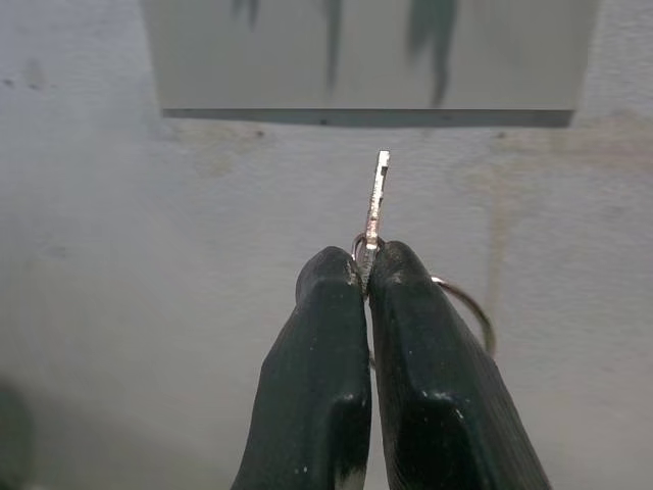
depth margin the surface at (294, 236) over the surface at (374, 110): 0.075 metres.
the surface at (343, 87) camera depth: 0.300 metres.
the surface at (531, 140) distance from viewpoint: 0.264 metres.
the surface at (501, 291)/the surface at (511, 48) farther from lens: The surface at (501, 291).
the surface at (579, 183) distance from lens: 0.262 metres.
